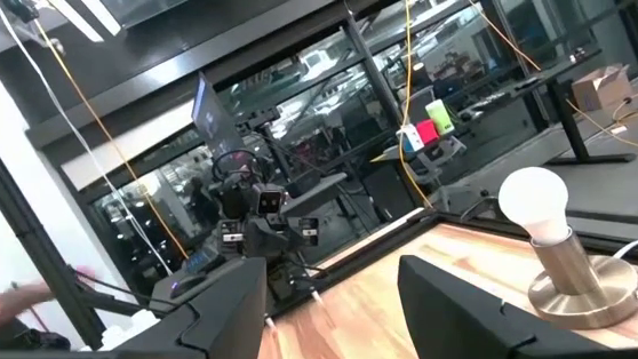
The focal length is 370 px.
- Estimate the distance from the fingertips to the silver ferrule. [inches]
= 13.8
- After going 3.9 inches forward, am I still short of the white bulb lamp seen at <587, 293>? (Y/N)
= Y
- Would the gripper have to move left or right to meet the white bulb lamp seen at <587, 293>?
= right
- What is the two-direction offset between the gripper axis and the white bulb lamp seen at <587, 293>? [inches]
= right by 10.5, down by 5.9
